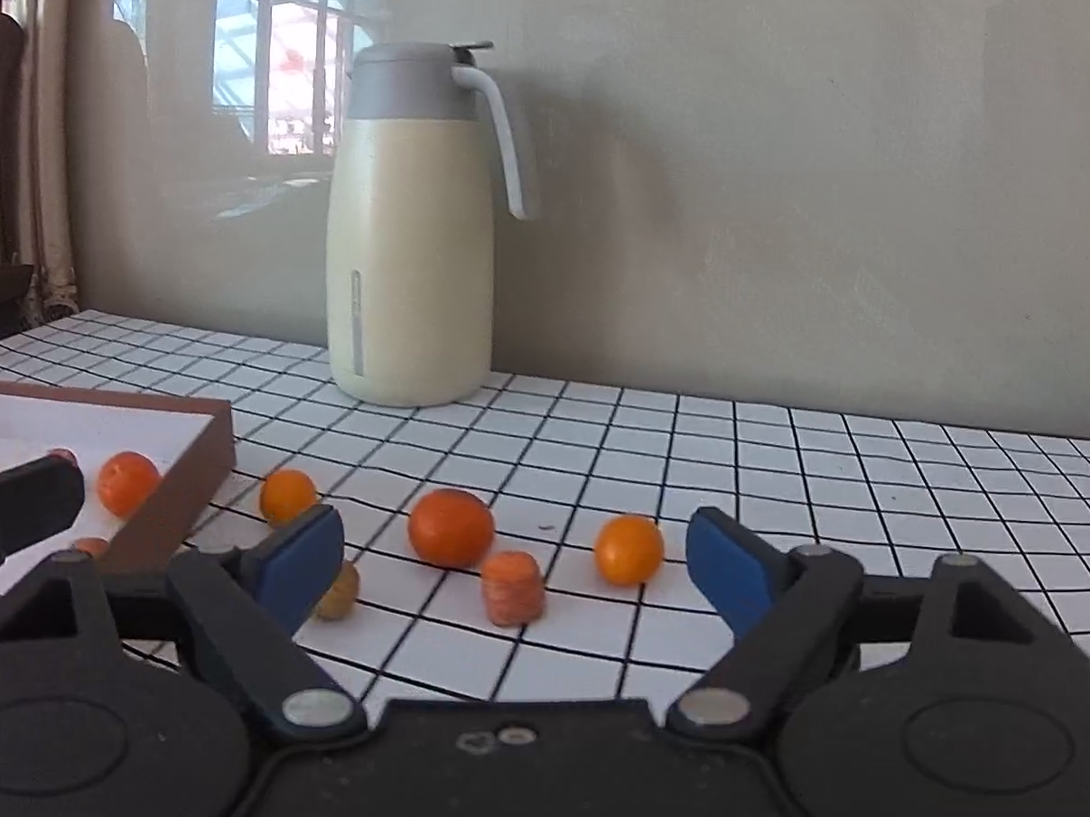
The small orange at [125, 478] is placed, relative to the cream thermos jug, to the left in this shot.
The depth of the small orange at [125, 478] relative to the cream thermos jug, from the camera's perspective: closer.
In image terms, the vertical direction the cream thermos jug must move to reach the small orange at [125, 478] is down.
